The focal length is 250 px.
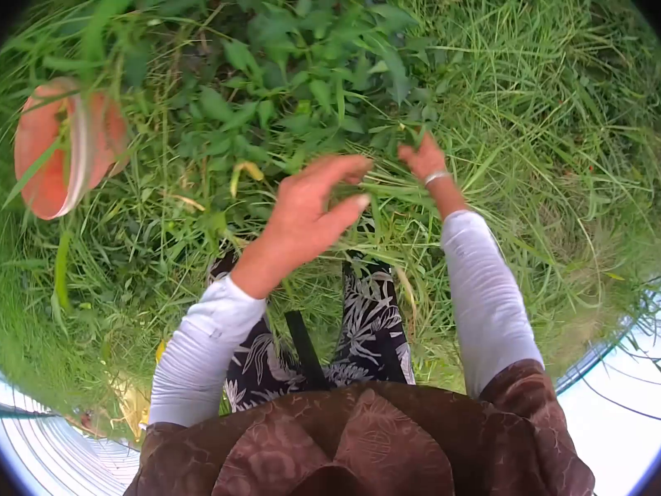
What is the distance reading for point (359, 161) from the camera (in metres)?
0.232

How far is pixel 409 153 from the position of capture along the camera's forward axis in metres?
0.401

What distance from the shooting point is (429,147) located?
0.393 m

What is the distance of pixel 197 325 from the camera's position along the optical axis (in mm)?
236

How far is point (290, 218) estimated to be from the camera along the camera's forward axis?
22.0 centimetres

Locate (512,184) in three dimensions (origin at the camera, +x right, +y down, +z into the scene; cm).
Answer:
(46.2, -16.0, 50.7)

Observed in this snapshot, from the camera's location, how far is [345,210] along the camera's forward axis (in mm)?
229

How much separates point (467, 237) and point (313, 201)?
21.2 cm

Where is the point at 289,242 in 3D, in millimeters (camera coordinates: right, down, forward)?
(-37, -5, 224)

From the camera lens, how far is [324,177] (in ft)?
0.720

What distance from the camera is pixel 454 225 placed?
1.038 feet

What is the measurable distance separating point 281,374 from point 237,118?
444mm

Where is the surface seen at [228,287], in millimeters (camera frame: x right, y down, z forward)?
(-103, 40, 239)

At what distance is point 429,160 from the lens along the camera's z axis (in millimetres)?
387

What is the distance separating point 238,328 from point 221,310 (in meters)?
0.027
